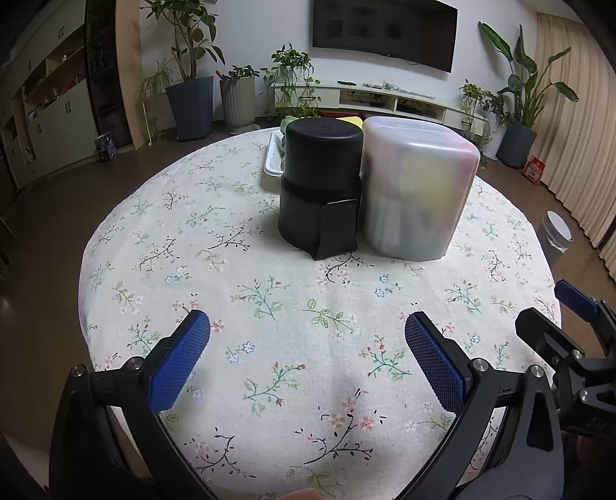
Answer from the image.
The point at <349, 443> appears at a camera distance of 11.3cm.
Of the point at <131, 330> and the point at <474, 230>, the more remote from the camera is the point at <474, 230>.
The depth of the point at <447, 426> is 11.1cm.
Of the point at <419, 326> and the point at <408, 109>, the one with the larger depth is the point at <408, 109>.
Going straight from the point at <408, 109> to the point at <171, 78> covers 212.4cm.
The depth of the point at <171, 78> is 142.9cm.
